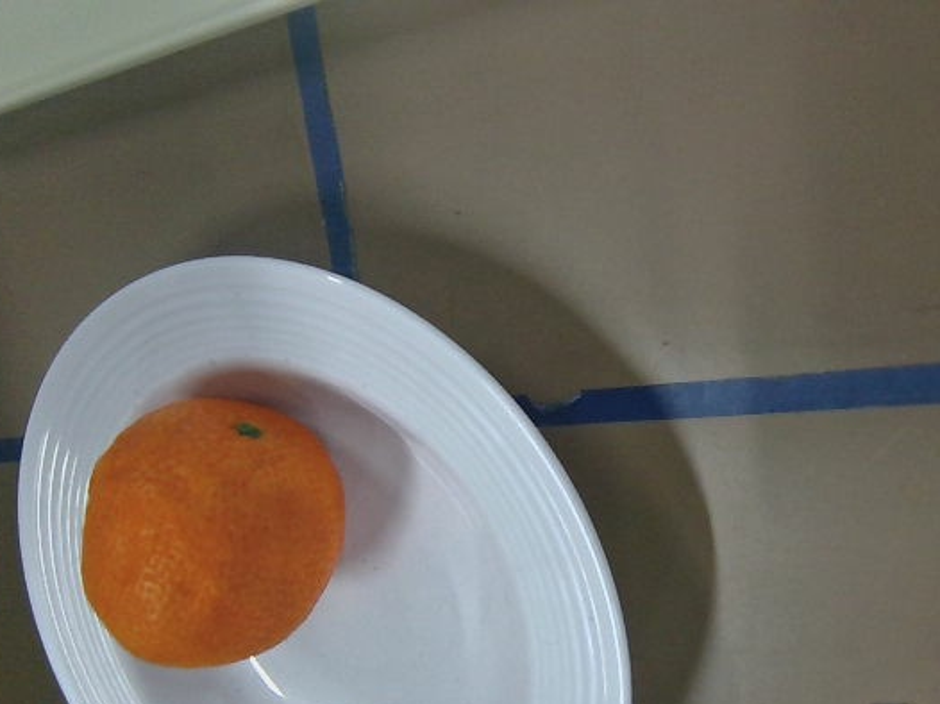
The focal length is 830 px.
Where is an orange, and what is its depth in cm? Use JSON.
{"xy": [217, 508], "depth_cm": 21.1}
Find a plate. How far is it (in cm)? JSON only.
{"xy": [467, 629], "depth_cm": 25.5}
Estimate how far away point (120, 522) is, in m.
0.212
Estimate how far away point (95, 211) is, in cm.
28.1
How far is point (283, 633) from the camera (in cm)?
23.4
